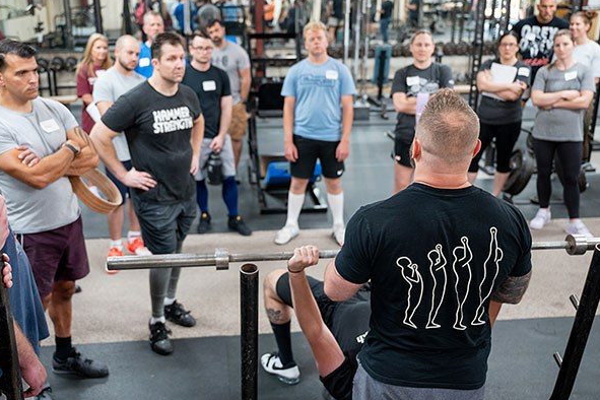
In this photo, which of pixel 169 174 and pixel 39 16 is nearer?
pixel 169 174

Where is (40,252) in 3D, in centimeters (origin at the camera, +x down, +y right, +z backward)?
(21, -105, -246)

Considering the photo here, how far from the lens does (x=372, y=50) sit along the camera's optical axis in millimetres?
10960

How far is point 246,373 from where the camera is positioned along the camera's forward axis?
6.28ft

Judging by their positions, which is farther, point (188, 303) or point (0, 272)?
point (188, 303)

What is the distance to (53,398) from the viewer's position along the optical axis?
8.48 ft

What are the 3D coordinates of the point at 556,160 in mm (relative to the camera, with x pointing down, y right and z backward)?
(-278, 1829, -4336)

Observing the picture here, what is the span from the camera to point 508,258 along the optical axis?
58.6 inches

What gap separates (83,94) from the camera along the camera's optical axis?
4.16m

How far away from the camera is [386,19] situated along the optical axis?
11389 mm

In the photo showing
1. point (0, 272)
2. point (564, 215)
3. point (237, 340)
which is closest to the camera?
point (0, 272)

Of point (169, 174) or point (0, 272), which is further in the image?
point (169, 174)

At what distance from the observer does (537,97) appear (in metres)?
4.10

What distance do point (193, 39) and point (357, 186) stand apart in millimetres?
2091

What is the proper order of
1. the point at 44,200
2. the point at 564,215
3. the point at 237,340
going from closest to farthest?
the point at 44,200
the point at 237,340
the point at 564,215

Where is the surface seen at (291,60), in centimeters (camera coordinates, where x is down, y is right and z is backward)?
(-135, -8, -589)

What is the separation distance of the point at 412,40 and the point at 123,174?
2.19 metres

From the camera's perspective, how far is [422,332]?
1.49 m

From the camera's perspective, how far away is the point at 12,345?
1339mm

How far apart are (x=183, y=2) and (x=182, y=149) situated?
588 cm

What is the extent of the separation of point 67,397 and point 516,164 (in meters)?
3.64

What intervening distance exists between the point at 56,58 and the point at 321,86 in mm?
6515

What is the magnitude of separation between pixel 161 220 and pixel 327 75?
161 cm
